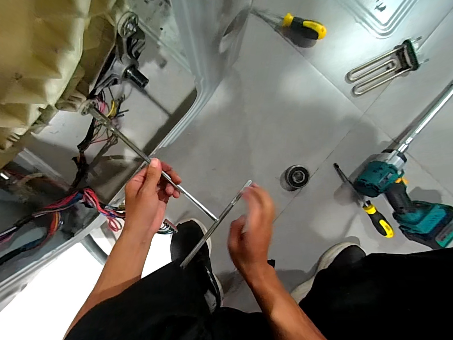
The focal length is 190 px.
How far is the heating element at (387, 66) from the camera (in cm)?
48.9
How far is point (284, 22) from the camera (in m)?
0.441
